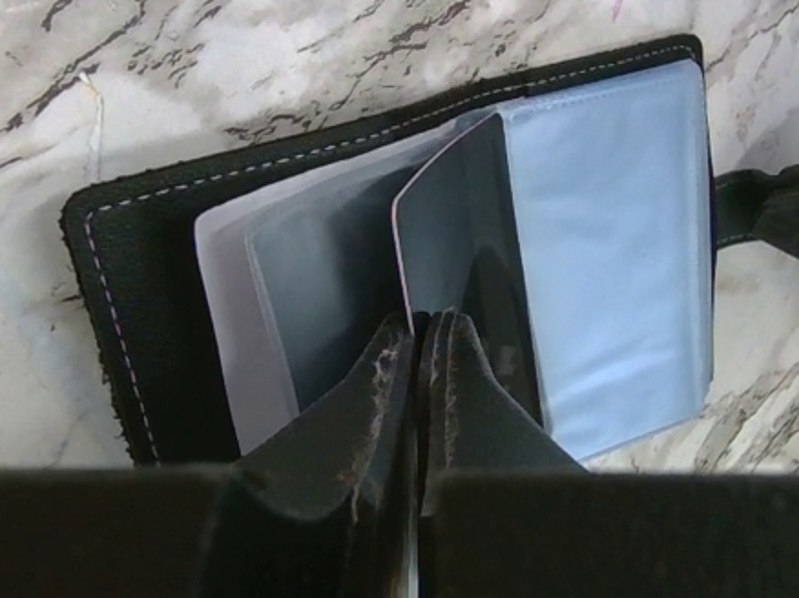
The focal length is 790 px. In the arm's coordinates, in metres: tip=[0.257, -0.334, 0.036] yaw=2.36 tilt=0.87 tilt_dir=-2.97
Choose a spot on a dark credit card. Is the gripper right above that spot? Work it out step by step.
Dark credit card: at (462, 234)
Spot straight below the gripper: (372, 304)
Offset right in the image: about 0.017 m
Offset up in the image: about 0.014 m
Image right, in the arm's axes = (cos(yaw), sin(yaw)) = (cos(2.36), sin(2.36)) = (-0.710, 0.704)
Image up, in the arm's axes = (-sin(yaw), cos(yaw)) = (-0.704, -0.710)
Move = offset right * image right + offset up * image up = 0.017 * (-0.710, 0.704) + 0.014 * (-0.704, -0.710) = (-0.022, 0.002) m
Goal = tip + move = (0.257, -0.334) + (-0.022, 0.002) = (0.235, -0.332) m
Length of the move = sqrt((-0.022)^2 + 0.002^2) = 0.022 m
Lined up (within 0.02 m)? 0.022 >= 0.02, so no
